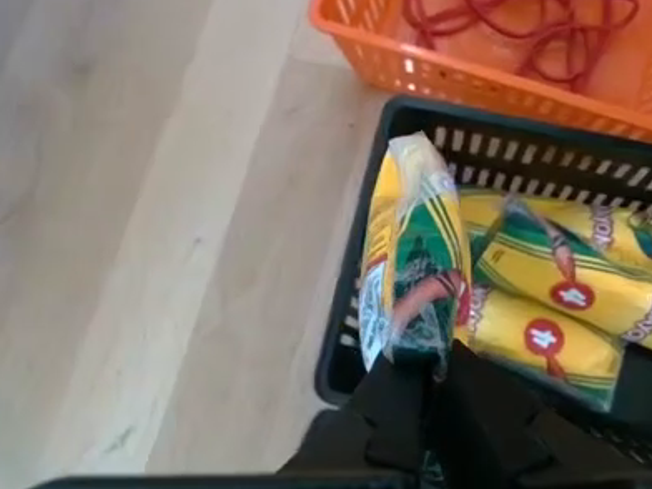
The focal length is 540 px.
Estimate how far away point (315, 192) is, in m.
0.25
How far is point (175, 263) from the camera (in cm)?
24.6
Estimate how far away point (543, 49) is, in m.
0.25
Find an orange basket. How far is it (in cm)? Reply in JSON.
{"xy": [651, 100], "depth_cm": 23.0}
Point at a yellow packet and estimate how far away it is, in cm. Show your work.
Location: (539, 341)
Edges: (529, 375), (558, 313)
Apparent size = √((558 − 529)² + (375 − 313)²) = 68 px
Actual size ≈ 2.6 cm
Distance from the camera = focal length × actual size / apparent size = 540 × 2.6 / 68 = 20.6 cm
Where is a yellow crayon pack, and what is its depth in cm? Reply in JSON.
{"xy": [651, 306], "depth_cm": 18.5}
